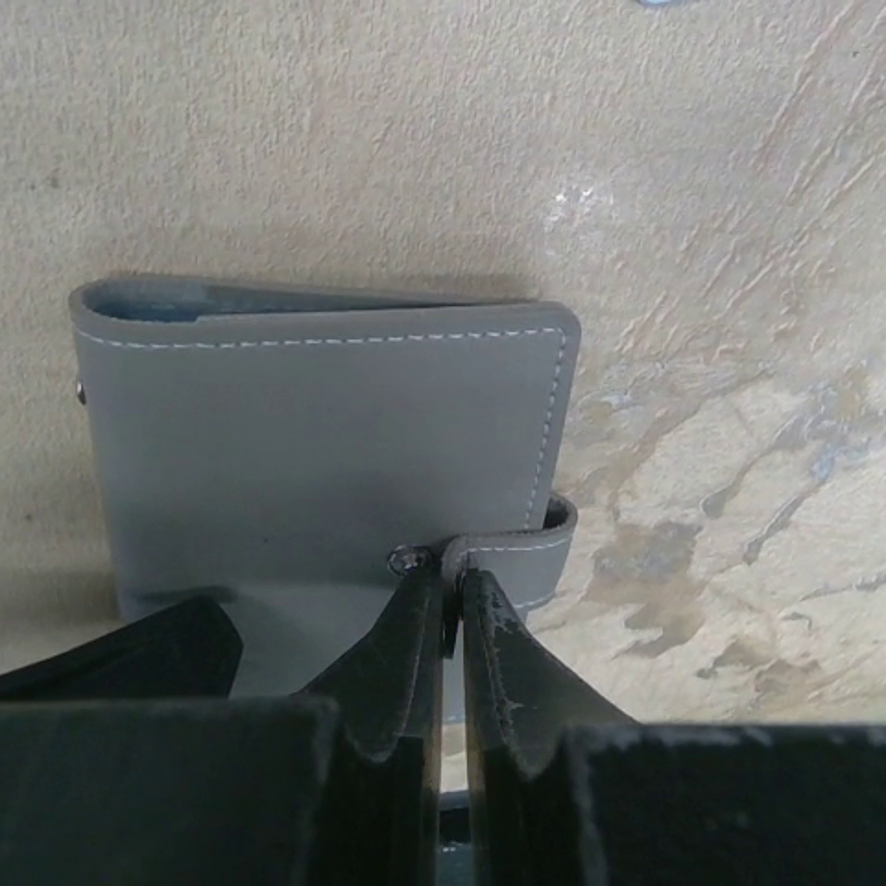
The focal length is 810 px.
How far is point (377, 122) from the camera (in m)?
0.117
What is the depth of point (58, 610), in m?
0.159
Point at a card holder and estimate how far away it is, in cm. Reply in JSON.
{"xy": [323, 425], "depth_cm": 13.1}
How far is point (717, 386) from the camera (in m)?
0.159
